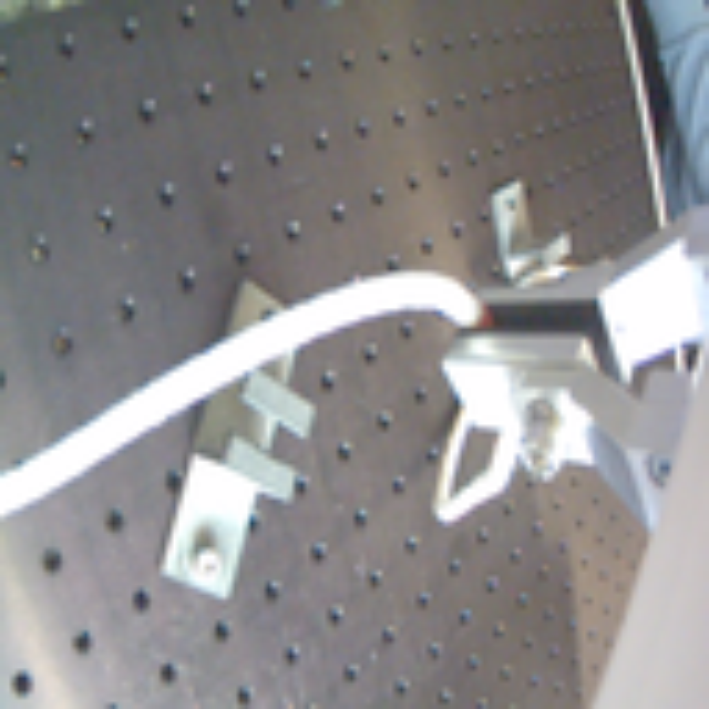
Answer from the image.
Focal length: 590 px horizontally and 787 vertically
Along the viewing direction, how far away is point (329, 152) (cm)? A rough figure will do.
It's about 26 cm away.
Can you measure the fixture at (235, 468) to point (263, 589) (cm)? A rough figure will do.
roughly 6 cm
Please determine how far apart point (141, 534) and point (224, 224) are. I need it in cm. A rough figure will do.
9 cm
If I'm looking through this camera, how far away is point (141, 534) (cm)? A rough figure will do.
Approximately 20 cm.
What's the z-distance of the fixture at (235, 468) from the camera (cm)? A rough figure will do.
Close to 19 cm.
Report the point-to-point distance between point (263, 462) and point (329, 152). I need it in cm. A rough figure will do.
About 11 cm.
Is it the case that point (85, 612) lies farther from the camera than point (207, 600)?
No
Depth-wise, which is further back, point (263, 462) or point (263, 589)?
Point (263, 589) lies farther out.
